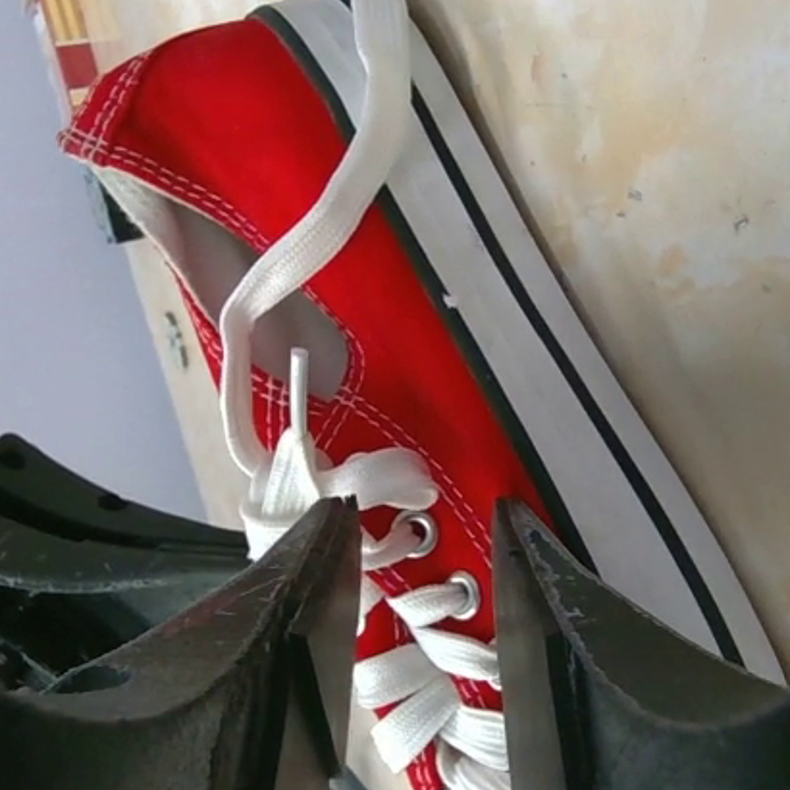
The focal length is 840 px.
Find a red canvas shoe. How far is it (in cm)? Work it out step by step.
Location: (282, 145)
Edge pixels: (246, 497), (572, 310)
Size in pixels = sqrt((572 - 246)**2 + (497 - 310)**2) = 376 px
True size ~ 7.3 cm
Depth = focal length * true size / size in pixels = 840 * 7.3 / 376 = 16.3 cm
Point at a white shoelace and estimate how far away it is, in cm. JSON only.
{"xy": [384, 476], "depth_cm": 15.6}
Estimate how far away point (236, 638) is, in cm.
8.3
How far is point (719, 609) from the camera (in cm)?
13.6
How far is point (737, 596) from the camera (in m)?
0.14
